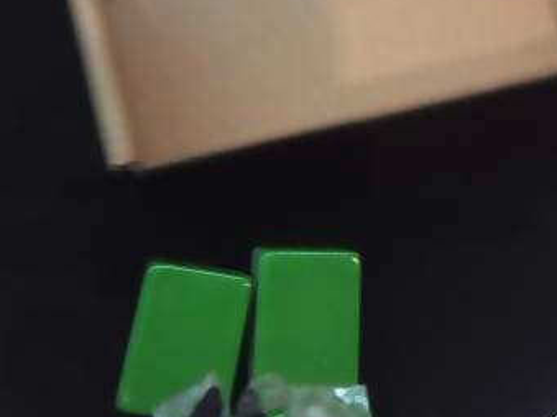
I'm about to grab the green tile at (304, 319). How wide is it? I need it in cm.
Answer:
approx. 3.3 centimetres
